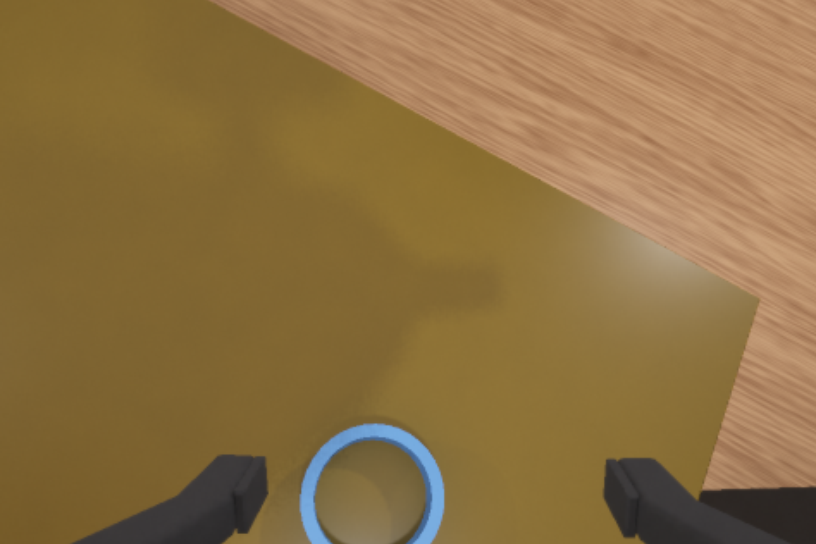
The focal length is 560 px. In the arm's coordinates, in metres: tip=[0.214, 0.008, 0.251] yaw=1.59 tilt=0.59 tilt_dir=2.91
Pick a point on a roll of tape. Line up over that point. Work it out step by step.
Roll of tape: pixel (426, 524)
Going straight down, the gripper lands at: (367, 492)
Gap right in the picture ≈ 0.037 m
Gap up in the picture ≈ -0.019 m
Picture right, in the arm's axes = (cos(yaw), sin(yaw)) = (cos(1.59), sin(1.59)) = (-0.019, 1.000)
Picture up, in the arm's axes = (-sin(yaw), cos(yaw)) = (-1.000, -0.019)
Move = gap right · picture right + gap up · picture up = 0.037 · (-0.019, 1.000) + (-0.019) · (-1.000, -0.019) = (0.018, 0.037) m
Goal = tip + move = (0.214, 0.008) + (0.018, 0.037) = (0.232, 0.045) m
Length of the move = √(0.018² + 0.037²) = 0.041 m
Lined up to begin with (within 0.02 m)? 0.041 ≥ 0.02, so no
